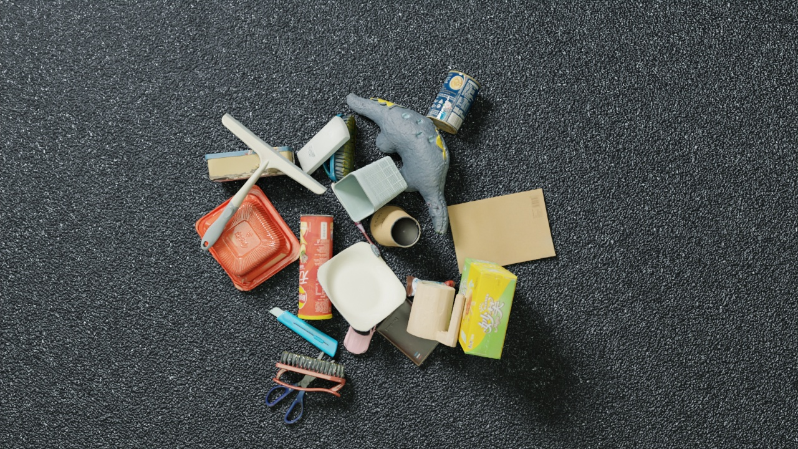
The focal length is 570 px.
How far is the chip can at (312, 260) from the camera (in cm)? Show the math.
Opposite edges: (316, 215), (314, 319)
Real size across the line of sight ≈ 21.7 cm
Apparent size = √((316 − 314)² + (319 − 215)²) = 104 px
Distance = focal length × real size / apparent size = 570 × 21.7 / 104 = 118.9 cm
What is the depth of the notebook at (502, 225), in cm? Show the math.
Opposite edges: (452, 240), (548, 222)
Real size across the line of sight ≈ 20.9 cm
Apparent size = √((548 − 452)² + (240 − 222)²) = 98 px
Distance = focal length × real size / apparent size = 570 × 20.9 / 98 = 121.6 cm
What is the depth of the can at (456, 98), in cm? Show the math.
Opposite edges: (468, 75), (439, 128)
Real size across the line of sight ≈ 12.8 cm
Apparent size = √((468 − 439)² + (128 − 75)²) = 60 px
Distance = focal length × real size / apparent size = 570 × 12.8 / 60 = 121.6 cm
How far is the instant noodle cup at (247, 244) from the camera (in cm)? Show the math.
Opposite edges: (223, 202), (272, 275)
Real size across the line of sight ≈ 18.2 cm
Apparent size = √((272 − 223)² + (275 − 202)²) = 88 px
Distance = focal length × real size / apparent size = 570 × 18.2 / 88 = 117.9 cm
